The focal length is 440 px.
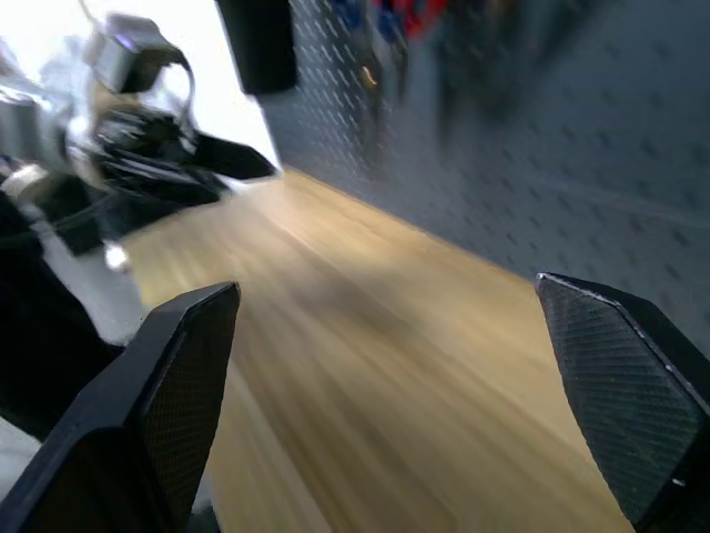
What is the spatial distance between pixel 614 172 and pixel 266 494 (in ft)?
0.963

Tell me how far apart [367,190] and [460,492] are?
0.409 meters

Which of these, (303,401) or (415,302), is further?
(415,302)

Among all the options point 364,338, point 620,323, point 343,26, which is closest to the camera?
point 620,323

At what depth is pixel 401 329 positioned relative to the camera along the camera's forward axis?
0.363 meters

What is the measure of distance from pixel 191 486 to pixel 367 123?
466 mm

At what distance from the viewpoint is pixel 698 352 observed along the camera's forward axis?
0.065 metres

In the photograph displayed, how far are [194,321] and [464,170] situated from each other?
357 millimetres

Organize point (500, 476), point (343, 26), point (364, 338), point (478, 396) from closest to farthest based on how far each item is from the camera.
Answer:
point (500, 476), point (478, 396), point (364, 338), point (343, 26)

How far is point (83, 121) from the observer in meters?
0.300

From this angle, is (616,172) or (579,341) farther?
(616,172)

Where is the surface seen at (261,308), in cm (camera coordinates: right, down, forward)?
(-8.8, 4.3, 43.7)

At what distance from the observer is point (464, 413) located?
0.282 meters

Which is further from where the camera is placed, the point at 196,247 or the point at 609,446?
the point at 196,247

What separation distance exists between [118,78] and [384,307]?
0.863 ft

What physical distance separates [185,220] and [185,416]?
26.20 inches

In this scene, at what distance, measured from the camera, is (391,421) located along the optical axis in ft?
0.953

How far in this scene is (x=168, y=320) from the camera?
75mm

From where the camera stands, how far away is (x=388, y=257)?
45.7 cm

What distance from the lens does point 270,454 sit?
0.957 ft

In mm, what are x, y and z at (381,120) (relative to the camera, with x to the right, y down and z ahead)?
(34, -154, 466)

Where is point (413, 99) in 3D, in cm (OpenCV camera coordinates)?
(5.9, -15.2, 40.1)

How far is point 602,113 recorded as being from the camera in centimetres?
25.6
